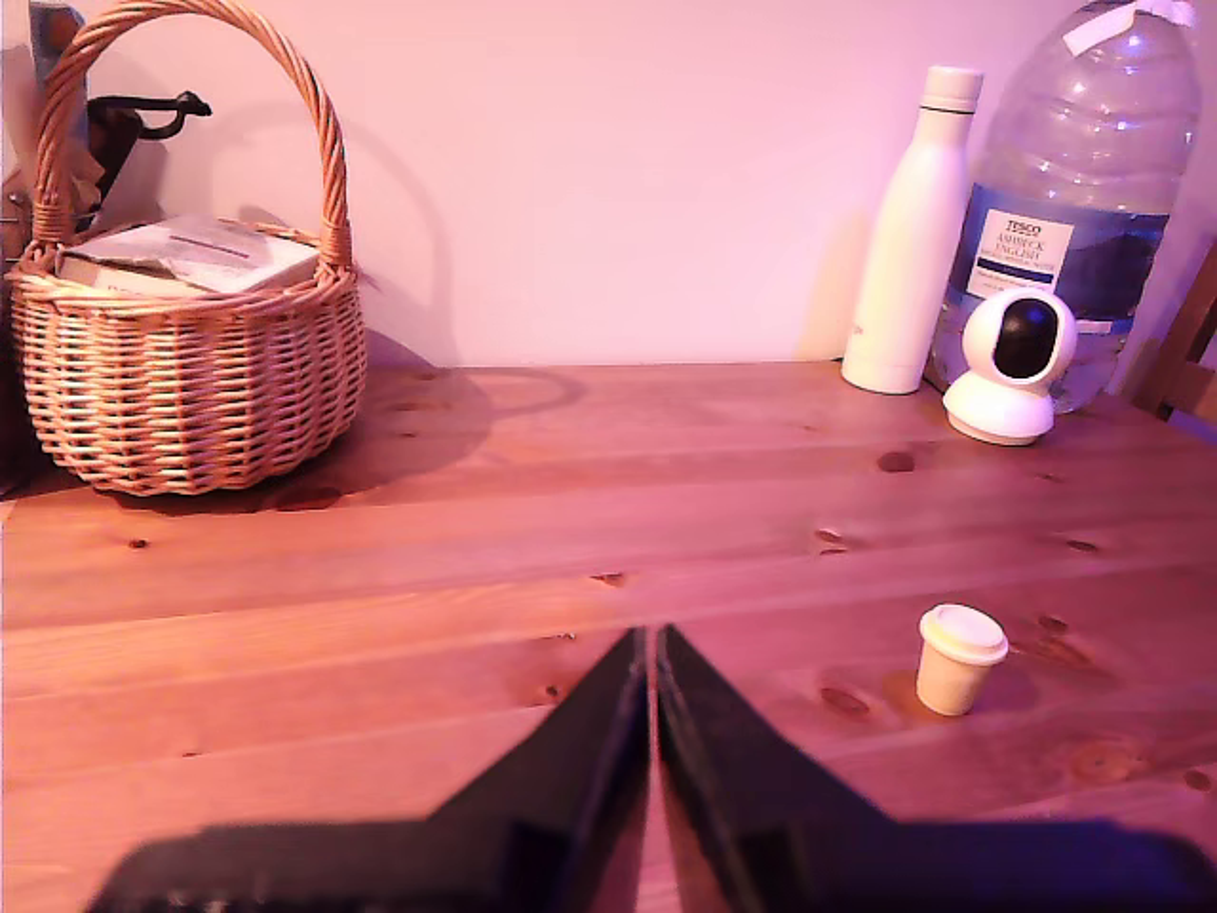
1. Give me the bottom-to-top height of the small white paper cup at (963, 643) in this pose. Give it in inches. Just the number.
1.7
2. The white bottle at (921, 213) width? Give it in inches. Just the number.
2.4
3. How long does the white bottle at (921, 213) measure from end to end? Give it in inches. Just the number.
9.8
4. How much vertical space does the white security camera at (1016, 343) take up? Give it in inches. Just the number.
4.4
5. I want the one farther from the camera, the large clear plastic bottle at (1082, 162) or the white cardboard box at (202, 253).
large clear plastic bottle
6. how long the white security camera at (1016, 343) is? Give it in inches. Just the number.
4.6
